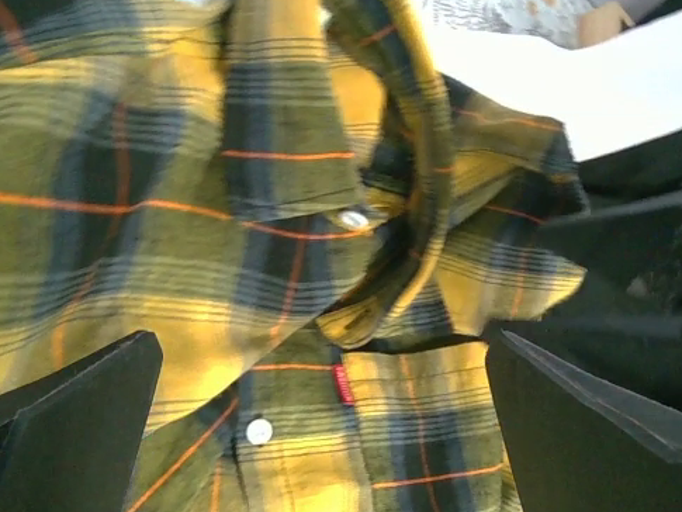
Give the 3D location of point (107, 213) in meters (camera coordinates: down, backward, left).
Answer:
(-0.014, -0.181, 0.078)

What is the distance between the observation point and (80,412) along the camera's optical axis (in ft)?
0.338

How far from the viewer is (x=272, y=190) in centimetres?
22.4

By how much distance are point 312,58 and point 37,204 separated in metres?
0.114

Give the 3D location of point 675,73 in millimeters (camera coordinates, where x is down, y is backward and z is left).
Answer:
(-124, -375, -227)

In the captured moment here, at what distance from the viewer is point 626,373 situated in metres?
0.193

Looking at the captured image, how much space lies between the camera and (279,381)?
0.288 metres

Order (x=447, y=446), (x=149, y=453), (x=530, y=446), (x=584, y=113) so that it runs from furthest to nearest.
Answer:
(x=584, y=113) > (x=447, y=446) > (x=149, y=453) > (x=530, y=446)

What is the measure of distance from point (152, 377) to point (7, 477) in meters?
0.065

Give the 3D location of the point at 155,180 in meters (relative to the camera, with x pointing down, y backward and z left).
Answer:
(-0.027, -0.199, 0.068)

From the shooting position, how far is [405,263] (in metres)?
0.319

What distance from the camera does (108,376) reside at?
11.6 centimetres

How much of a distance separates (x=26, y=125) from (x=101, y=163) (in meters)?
0.026

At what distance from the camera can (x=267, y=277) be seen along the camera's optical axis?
0.245 m

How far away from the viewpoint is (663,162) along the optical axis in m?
0.417

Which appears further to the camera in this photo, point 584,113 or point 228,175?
point 584,113

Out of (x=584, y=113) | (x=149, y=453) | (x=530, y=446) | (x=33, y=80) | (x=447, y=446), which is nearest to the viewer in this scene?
(x=530, y=446)

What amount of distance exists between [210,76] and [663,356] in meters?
0.195

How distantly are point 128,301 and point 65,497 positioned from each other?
0.119m

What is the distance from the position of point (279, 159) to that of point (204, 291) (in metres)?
0.065

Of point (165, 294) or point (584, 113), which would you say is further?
point (584, 113)

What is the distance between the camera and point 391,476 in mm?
299

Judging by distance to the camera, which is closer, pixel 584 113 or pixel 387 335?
pixel 387 335
